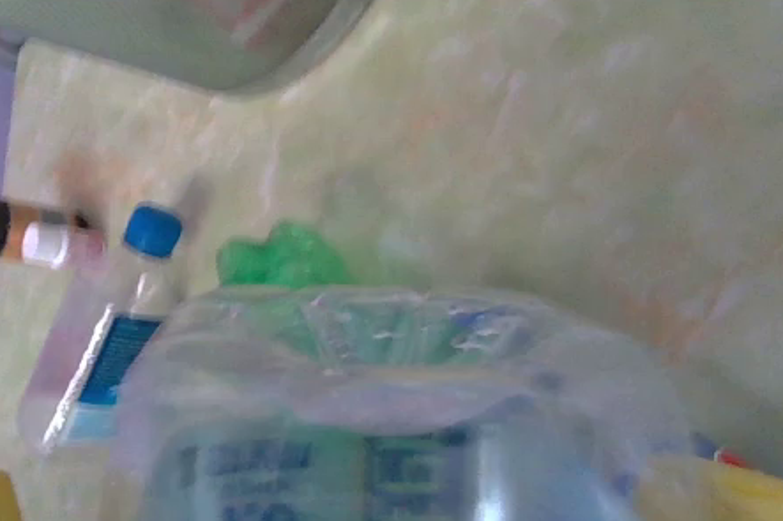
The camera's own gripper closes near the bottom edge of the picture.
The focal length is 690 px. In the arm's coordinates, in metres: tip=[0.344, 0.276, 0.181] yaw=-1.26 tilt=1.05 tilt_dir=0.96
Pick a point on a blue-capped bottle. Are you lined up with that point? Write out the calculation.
Blue-capped bottle: at (69, 408)
Going straight down, the gripper lands at: (730, 469)
Gap right in the picture ~ -0.318 m
Gap up in the picture ~ 0.036 m
Picture right, in the arm's axes = (cos(yaw), sin(yaw)) = (cos(-1.26), sin(-1.26)) = (0.306, -0.952)
Picture up, in the arm's axes = (-sin(yaw), cos(yaw)) = (0.952, 0.306)
Move = gap right * picture right + gap up * picture up = -0.318 * (0.306, -0.952) + 0.036 * (0.952, 0.306) = (-0.063, 0.314) m
Target = tip + move = (0.344, 0.276) + (-0.063, 0.314) = (0.281, 0.590) m
Length of the move = sqrt((-0.063)**2 + 0.314**2) = 0.320 m
Lined up (within 0.02 m)? 0.320 >= 0.02, so no
